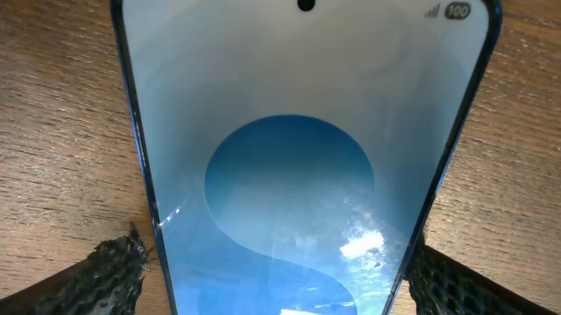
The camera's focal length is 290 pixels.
Of pixel (74,243) and pixel (357,142), the one nearer the lens is pixel (357,142).
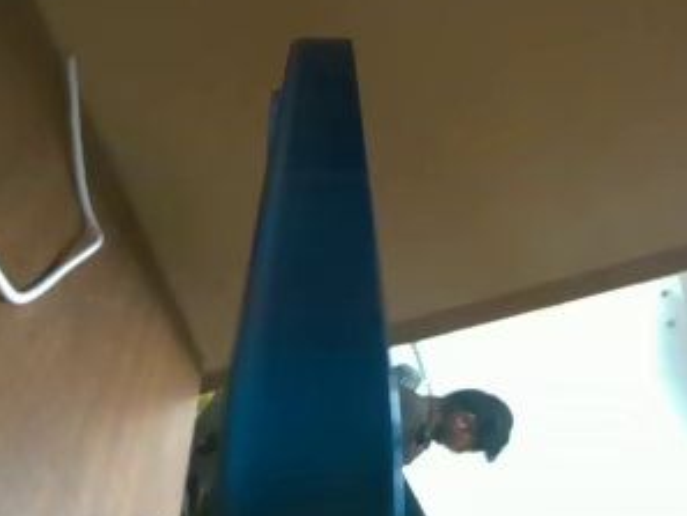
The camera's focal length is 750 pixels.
Of pixel (28,218) and pixel (473,308), the one nearer the lens is pixel (28,218).
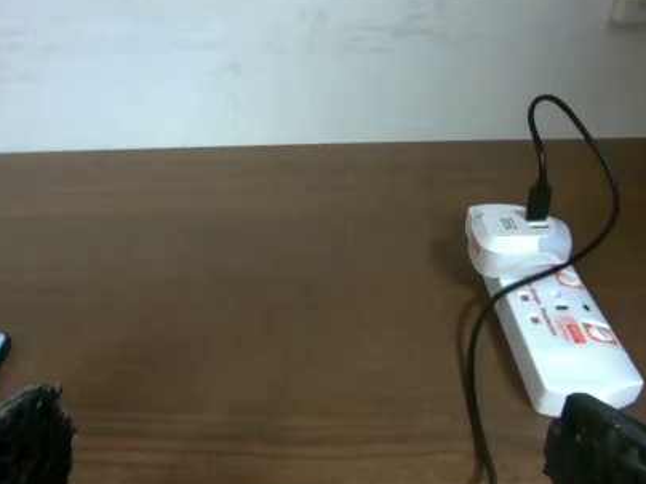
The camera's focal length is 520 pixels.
Of pixel (488,283) and pixel (562,53), the one nearer the lens is pixel (488,283).
